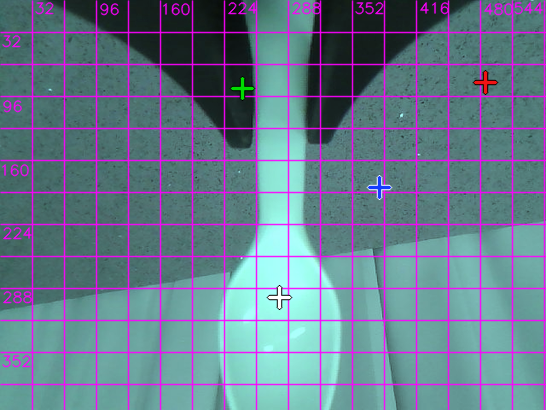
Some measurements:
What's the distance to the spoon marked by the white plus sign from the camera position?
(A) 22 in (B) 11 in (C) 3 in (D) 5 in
D
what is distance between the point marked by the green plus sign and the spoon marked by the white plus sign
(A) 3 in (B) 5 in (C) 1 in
A
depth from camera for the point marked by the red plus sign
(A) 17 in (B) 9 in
A
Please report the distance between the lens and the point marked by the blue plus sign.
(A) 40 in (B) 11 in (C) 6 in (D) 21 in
D
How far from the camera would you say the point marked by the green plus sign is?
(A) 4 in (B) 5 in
A
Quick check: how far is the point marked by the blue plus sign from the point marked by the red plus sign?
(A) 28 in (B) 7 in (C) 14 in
B
